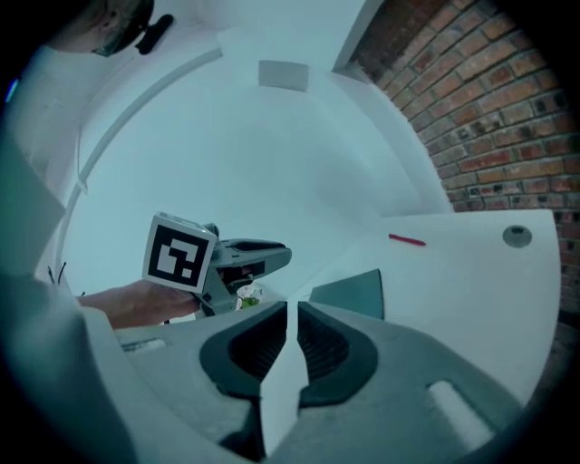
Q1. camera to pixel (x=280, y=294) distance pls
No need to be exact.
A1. ~20 inches

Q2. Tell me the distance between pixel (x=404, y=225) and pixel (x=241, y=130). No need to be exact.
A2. ~29 inches

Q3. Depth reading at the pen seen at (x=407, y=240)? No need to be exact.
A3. ~13 inches

